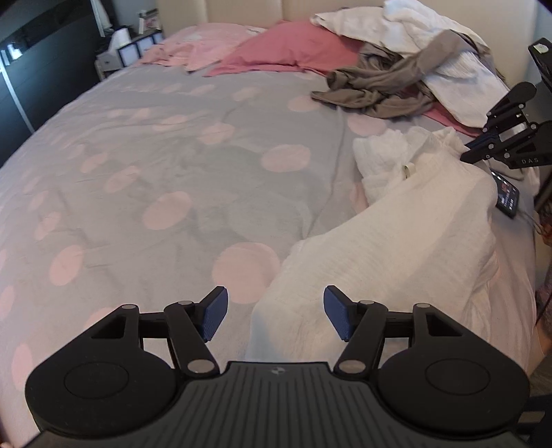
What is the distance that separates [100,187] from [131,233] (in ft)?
0.550

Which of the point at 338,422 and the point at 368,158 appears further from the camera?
the point at 368,158

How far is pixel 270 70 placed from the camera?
0.607 meters

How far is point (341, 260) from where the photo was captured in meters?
0.178

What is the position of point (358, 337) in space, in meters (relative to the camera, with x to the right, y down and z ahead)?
(0.026, 0.034, 0.074)

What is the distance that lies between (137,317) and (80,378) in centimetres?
3.9

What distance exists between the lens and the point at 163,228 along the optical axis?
300 millimetres

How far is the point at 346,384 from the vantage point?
0.053m

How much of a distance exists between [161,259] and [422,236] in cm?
26.1

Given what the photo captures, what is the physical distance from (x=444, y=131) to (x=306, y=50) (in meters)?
0.493

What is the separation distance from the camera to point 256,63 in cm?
61.9

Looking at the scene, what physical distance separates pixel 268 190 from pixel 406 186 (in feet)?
0.572

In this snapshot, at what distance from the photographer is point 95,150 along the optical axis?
47.0 cm

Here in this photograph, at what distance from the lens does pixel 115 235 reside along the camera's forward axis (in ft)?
0.995

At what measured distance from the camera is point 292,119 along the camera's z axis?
425 mm

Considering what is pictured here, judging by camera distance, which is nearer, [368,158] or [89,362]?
[89,362]

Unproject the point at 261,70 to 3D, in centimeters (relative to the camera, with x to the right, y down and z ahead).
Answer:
(-4.4, -44.4, 61.5)

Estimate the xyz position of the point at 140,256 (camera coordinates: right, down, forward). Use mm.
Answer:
(-163, 32, 277)

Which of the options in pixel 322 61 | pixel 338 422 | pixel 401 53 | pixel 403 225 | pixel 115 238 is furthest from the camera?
pixel 322 61

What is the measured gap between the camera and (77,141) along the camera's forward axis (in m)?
0.533

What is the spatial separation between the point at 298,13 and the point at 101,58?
148.0 centimetres

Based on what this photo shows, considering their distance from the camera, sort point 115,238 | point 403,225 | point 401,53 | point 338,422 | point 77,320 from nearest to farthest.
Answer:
point 338,422 → point 403,225 → point 77,320 → point 115,238 → point 401,53

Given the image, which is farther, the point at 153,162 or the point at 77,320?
the point at 153,162
